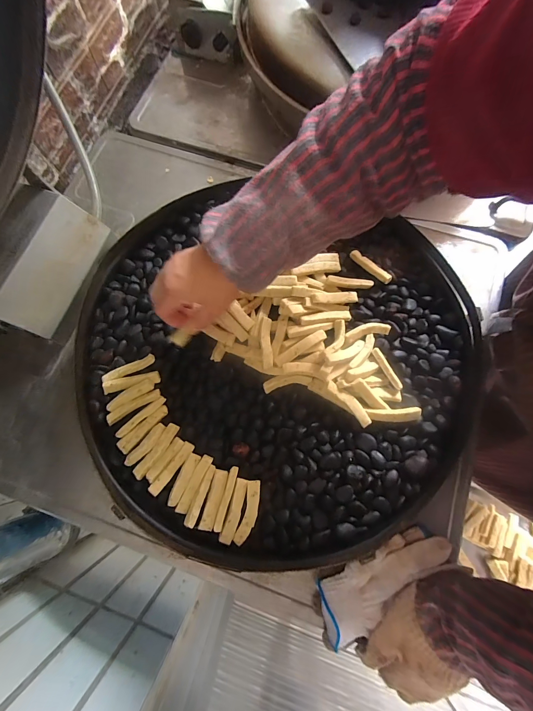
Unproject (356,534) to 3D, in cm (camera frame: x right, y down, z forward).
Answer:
(11.0, 21.9, 38.0)

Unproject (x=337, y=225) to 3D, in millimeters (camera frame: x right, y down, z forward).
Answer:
(69, -127, 303)

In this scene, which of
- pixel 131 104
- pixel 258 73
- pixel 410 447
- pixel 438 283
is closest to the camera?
pixel 410 447

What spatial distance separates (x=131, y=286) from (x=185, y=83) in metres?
0.47

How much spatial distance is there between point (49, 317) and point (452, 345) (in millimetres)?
587

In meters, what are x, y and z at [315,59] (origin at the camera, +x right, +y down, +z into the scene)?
(0.074, -0.449, 0.472)

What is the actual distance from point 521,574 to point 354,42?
94.9 cm

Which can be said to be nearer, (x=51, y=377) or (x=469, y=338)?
(x=469, y=338)

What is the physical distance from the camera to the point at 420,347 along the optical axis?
445 millimetres

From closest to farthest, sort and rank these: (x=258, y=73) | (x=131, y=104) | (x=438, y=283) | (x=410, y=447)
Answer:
1. (x=410, y=447)
2. (x=438, y=283)
3. (x=258, y=73)
4. (x=131, y=104)

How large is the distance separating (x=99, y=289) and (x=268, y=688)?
2.668 ft

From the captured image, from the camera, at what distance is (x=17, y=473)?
447 millimetres

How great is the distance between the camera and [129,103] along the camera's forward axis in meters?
0.68

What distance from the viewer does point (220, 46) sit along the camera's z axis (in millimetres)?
620

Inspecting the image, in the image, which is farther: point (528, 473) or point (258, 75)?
point (258, 75)

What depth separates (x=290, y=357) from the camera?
42.2cm

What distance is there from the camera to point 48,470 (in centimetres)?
45.1

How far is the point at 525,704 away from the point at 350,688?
61.2cm

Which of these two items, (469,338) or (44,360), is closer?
(469,338)

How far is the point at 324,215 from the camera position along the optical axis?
0.29 meters

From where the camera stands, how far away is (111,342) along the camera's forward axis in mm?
454

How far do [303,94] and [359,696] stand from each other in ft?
3.79

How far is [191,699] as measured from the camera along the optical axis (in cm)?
53.5
